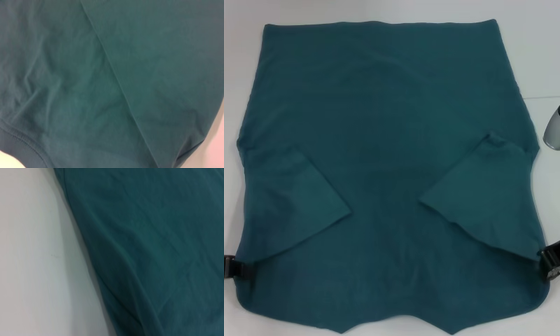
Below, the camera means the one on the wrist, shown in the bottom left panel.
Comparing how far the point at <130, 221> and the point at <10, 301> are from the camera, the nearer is the point at <10, 301>.
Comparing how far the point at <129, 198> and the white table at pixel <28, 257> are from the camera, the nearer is the white table at pixel <28, 257>.
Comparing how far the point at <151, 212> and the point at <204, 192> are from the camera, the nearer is the point at <151, 212>.
